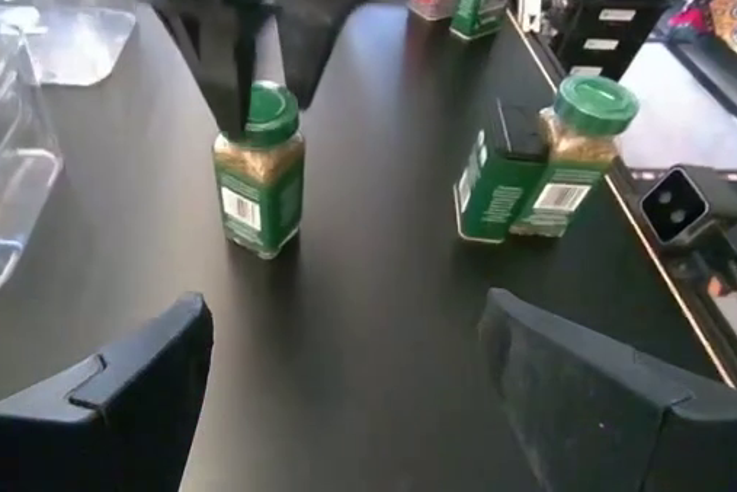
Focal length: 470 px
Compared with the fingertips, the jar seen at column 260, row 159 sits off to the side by 33 millimeters to the left.
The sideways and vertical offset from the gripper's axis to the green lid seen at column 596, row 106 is 157 millimeters to the right and 33 millimeters up.
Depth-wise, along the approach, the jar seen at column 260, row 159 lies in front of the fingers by 155 millimeters.
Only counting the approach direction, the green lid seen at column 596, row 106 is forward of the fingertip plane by 179 millimeters.
